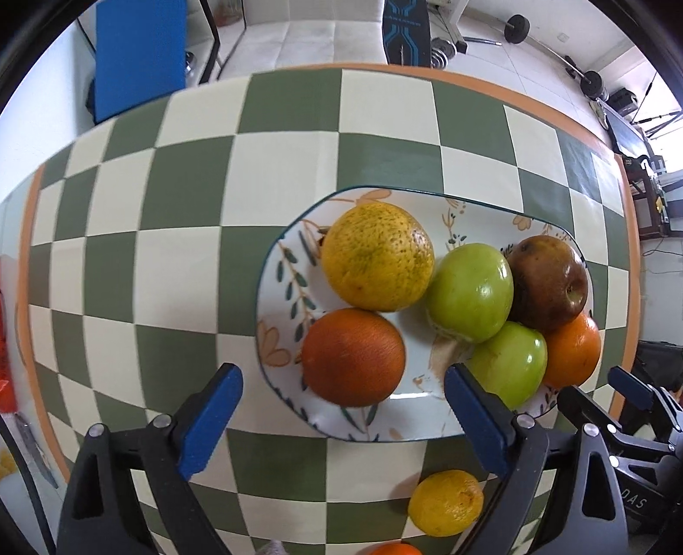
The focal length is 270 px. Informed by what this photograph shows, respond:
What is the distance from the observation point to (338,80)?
7.19 inches

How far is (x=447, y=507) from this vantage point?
127 mm

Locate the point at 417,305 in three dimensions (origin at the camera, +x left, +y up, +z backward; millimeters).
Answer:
(-51, -18, -174)

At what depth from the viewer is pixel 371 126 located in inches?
7.19

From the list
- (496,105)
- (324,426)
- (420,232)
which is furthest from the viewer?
(496,105)

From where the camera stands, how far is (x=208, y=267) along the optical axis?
173 mm

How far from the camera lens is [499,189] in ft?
0.62

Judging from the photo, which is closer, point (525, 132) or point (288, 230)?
point (288, 230)

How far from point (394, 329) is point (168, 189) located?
0.20 m

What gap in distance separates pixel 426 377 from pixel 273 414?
0.377 ft

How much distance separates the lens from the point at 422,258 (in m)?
0.12

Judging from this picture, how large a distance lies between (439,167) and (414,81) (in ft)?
0.31

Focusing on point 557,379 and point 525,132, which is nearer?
point 557,379

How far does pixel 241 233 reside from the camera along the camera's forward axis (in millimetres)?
175

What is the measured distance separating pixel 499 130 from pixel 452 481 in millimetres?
304

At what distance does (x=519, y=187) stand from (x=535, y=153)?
0.188 ft

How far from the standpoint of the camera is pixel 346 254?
12.1 cm

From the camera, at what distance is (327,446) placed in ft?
0.57

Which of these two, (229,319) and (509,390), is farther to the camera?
(229,319)

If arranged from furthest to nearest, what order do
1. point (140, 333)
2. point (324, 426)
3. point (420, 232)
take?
point (140, 333) → point (324, 426) → point (420, 232)

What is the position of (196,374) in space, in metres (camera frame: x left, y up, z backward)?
(0.110, -0.072, -0.170)

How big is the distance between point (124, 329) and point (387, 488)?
265 mm

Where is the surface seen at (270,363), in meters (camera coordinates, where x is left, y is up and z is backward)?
(0.042, -0.050, -0.147)
